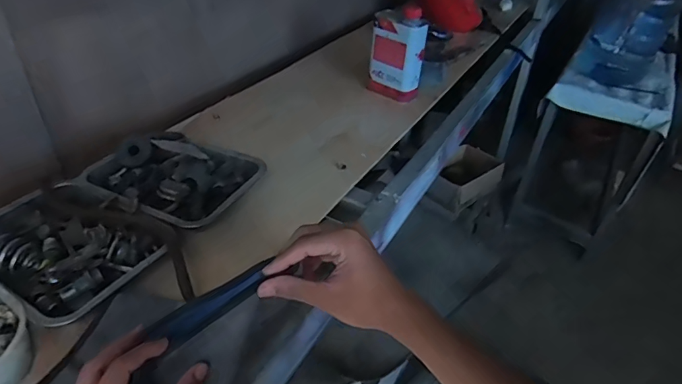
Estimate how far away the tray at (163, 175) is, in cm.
70.3
